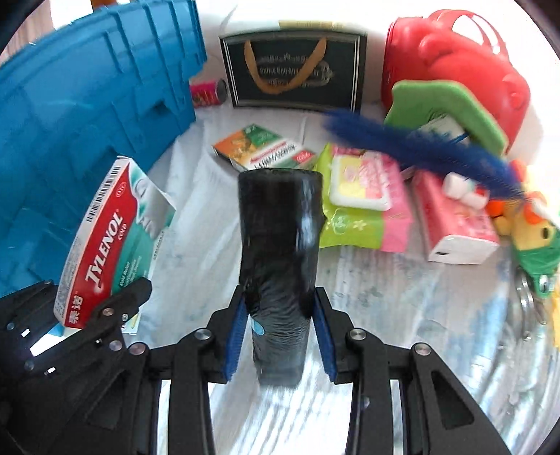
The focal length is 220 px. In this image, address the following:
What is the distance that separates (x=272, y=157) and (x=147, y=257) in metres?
0.205

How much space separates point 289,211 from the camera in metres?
0.082

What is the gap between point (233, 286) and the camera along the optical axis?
19.3cm

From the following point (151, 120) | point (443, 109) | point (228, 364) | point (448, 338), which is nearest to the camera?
point (228, 364)

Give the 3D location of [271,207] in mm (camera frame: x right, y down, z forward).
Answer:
(-3, -7, 82)

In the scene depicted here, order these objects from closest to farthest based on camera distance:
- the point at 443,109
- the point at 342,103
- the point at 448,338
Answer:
the point at 448,338
the point at 443,109
the point at 342,103

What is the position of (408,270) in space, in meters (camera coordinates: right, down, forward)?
(0.127, 0.041, 0.190)

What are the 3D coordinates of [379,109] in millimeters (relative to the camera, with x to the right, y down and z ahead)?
(207, -249, 385)

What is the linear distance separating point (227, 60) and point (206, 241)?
37.3 cm

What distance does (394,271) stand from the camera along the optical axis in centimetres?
19.2

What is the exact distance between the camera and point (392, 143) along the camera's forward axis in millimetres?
241

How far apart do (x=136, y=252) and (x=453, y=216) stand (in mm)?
256

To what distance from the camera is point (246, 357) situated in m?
0.157

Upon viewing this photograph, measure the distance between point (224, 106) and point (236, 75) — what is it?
100 millimetres

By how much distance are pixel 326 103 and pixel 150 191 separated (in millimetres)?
371

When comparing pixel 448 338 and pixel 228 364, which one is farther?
pixel 448 338

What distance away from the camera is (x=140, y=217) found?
0.111 metres

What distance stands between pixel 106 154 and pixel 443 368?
333 millimetres

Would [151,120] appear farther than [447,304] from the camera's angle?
Yes

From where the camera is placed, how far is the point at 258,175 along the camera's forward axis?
0.264 feet

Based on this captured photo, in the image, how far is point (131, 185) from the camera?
10.1 centimetres

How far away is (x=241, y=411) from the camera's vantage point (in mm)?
130

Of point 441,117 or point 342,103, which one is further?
point 342,103
